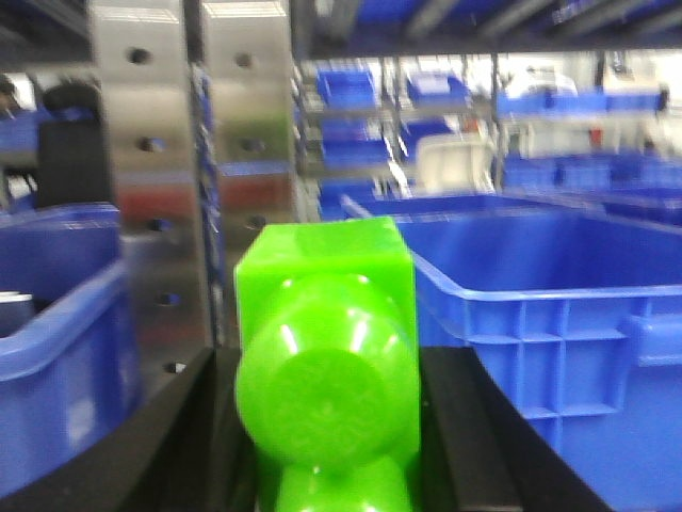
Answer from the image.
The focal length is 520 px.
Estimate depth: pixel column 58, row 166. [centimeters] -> 215.1 centimeters.
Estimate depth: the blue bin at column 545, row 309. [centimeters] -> 32.0 centimeters.
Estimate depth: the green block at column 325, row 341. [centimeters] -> 8.3 centimeters.
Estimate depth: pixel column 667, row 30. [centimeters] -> 108.9 centimeters.
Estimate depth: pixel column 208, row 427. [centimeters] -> 9.8 centimeters.
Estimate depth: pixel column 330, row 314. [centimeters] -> 8.6 centimeters.
